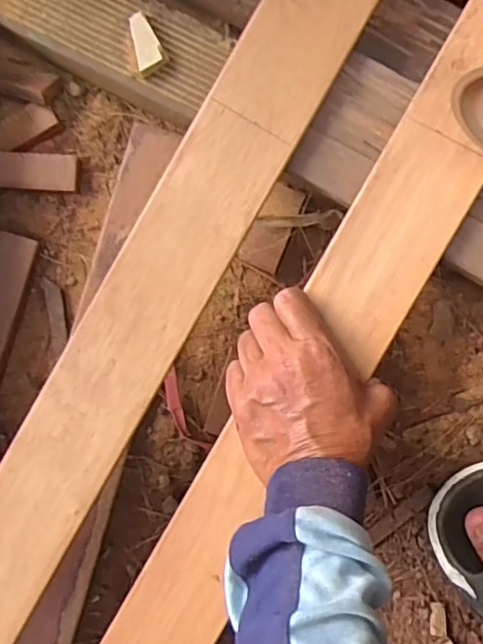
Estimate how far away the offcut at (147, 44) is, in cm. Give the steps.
Edges: (137, 11), (152, 72)
Physical size ≈ 4.4 cm
Apparent size = √((152 − 137)² + (72 − 11)²) = 63 px
Focal length ≈ 570 px
Depth = focal length × physical size ÷ apparent size = 570 × 4.4 ÷ 63 = 39.8 cm
